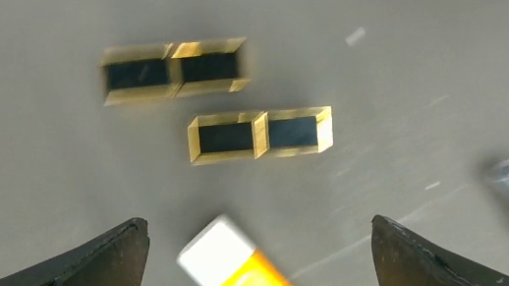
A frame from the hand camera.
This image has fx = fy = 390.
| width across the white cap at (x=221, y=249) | 1.5 in. |
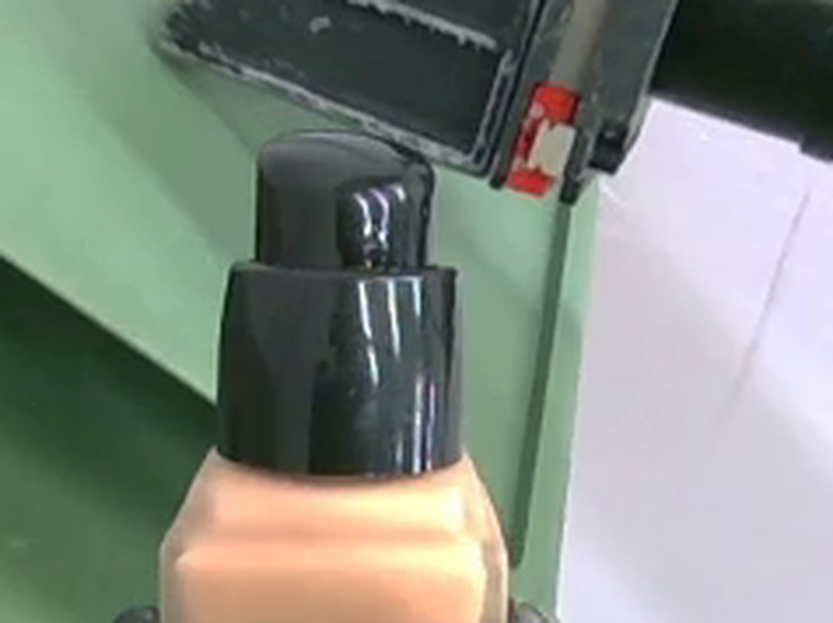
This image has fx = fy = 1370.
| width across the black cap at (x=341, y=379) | 0.9 in. |
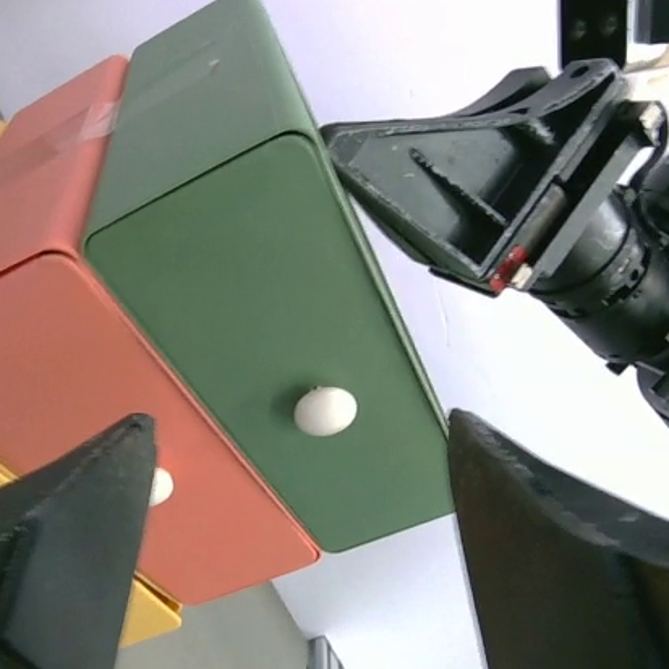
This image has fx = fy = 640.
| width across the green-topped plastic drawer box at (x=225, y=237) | 2.8 in. |
